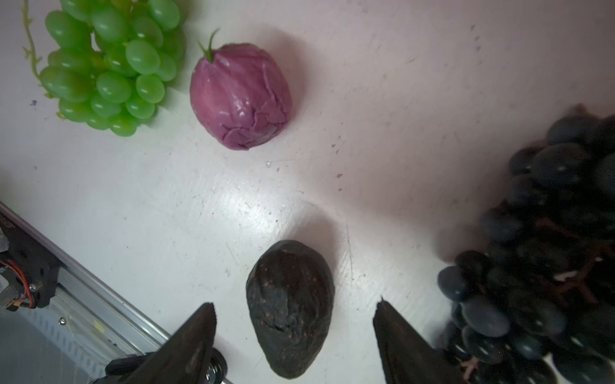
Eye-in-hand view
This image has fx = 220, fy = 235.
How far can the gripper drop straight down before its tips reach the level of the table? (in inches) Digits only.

3.1

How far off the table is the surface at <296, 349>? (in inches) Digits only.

1.9

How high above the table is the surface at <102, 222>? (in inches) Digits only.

0.0

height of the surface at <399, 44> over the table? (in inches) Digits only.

0.0

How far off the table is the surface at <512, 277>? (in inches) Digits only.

1.4

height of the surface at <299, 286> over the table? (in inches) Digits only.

1.8

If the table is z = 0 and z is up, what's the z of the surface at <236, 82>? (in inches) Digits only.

2.0

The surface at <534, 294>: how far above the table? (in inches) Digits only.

1.9

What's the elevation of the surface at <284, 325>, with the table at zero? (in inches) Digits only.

2.0

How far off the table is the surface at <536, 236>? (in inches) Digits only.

1.3

